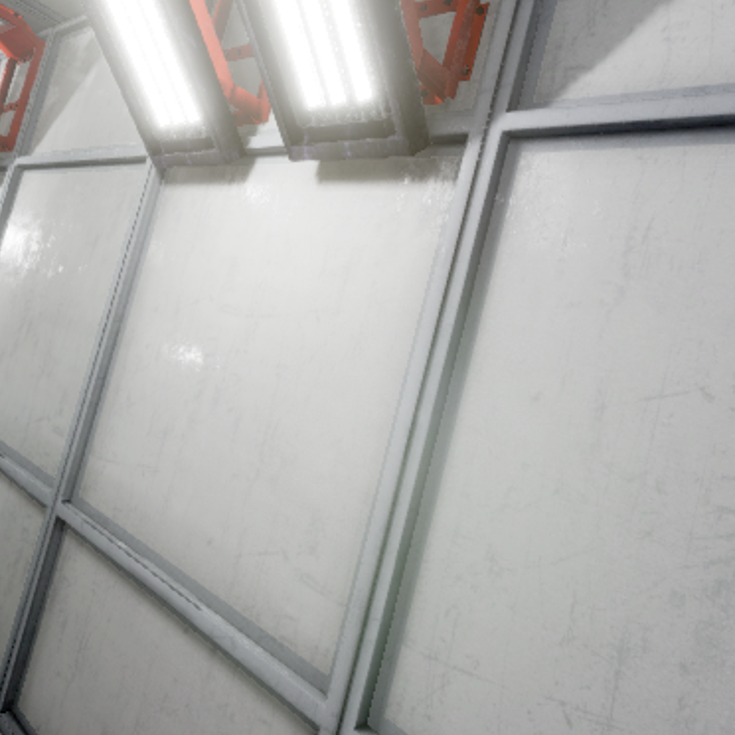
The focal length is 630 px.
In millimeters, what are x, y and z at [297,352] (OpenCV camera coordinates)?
(-263, -63, 2370)

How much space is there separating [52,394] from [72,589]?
1093 mm

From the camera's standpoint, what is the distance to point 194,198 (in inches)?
118

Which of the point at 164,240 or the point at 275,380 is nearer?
the point at 275,380

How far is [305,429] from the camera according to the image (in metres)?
2.28

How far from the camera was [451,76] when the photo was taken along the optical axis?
206cm

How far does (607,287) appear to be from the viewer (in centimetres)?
167

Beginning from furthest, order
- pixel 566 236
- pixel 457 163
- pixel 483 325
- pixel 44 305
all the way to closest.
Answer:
pixel 44 305 > pixel 457 163 > pixel 483 325 > pixel 566 236

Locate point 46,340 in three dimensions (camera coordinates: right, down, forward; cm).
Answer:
(-190, -17, 373)

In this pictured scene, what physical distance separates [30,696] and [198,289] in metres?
2.11

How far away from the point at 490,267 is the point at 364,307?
494 mm

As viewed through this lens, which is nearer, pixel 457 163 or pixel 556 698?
pixel 556 698

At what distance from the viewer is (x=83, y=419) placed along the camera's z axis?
3181 mm

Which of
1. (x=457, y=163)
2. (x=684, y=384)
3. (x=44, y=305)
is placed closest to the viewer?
(x=684, y=384)

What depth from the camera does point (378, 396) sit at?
209 cm

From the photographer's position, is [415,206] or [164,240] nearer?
[415,206]

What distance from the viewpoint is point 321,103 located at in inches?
85.6

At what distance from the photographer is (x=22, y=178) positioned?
14.7 feet

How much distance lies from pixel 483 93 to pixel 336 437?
122 cm

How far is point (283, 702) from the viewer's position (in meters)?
2.13

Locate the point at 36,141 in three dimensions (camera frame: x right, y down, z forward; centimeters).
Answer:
(-238, -164, 444)

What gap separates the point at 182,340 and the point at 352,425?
111 cm

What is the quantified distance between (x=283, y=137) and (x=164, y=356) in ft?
3.89
